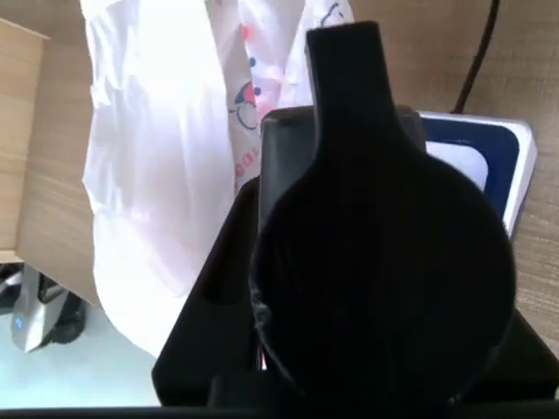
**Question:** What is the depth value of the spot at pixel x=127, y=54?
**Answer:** ~0.33 meters

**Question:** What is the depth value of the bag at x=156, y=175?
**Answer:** ~0.35 meters

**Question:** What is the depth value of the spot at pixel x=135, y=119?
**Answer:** ~0.35 meters

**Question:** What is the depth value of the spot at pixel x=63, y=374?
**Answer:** ~1.71 meters

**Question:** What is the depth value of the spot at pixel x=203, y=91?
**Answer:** ~0.33 meters

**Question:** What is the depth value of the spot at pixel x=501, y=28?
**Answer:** ~0.24 meters

